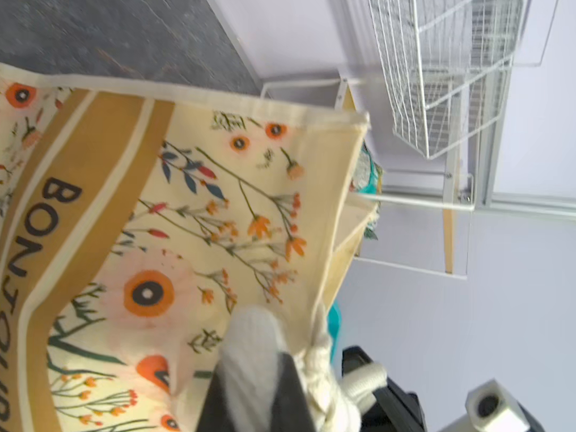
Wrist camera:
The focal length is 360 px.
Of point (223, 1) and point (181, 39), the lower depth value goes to point (181, 39).
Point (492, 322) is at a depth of 33.1 inches.
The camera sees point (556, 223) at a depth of 33.7 inches.
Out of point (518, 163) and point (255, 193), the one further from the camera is point (518, 163).
